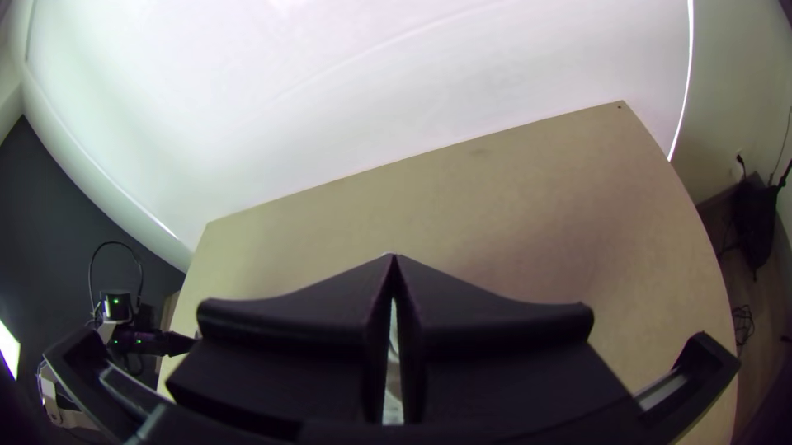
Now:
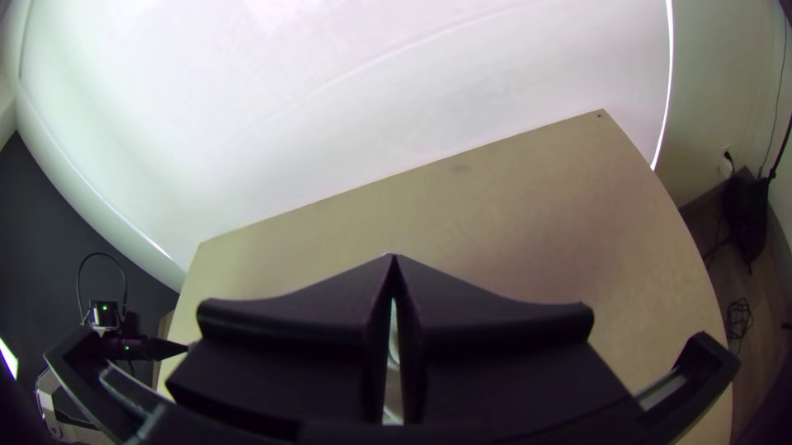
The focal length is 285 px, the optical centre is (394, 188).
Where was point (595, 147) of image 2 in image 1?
[615, 138]
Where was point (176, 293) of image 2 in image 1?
[182, 274]
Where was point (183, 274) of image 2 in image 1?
[190, 255]
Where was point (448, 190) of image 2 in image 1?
[467, 175]
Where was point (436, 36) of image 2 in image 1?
[459, 17]
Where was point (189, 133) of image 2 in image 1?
[199, 112]
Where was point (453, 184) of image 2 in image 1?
[472, 168]
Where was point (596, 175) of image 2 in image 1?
[616, 166]
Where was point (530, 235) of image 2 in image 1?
[550, 224]
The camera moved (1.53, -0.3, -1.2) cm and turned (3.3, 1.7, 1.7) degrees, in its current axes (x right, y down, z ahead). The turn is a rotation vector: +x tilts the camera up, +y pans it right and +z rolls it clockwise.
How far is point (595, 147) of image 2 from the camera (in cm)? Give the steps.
In image 1: (615, 138)
Lens distortion: too large to triangulate
Depth ≈ 38.0 cm
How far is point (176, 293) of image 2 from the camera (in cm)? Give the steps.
In image 1: (182, 274)
Lens distortion: too large to triangulate
Depth ≈ 134.9 cm
